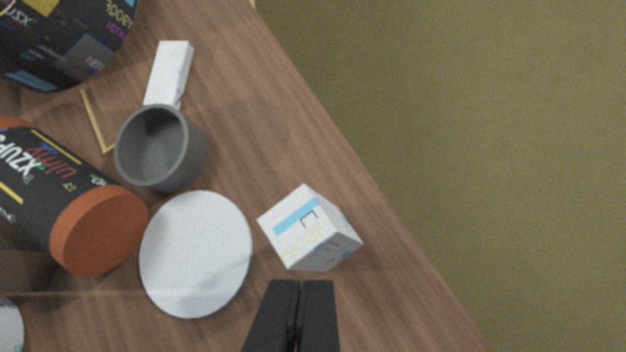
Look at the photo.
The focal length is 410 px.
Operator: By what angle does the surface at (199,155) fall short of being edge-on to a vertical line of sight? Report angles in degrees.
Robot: roughly 3°
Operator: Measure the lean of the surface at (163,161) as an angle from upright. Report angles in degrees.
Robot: roughly 90°
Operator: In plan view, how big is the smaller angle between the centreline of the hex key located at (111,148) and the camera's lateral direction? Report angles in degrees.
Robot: roughly 60°
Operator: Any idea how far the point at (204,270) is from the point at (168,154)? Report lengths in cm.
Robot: roughly 9.8 cm
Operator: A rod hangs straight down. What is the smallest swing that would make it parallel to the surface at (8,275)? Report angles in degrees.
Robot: roughly 0°
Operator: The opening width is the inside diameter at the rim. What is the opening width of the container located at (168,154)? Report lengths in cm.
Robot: roughly 5.9 cm
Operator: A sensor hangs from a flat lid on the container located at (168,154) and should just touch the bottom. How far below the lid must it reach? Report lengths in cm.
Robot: roughly 2.3 cm
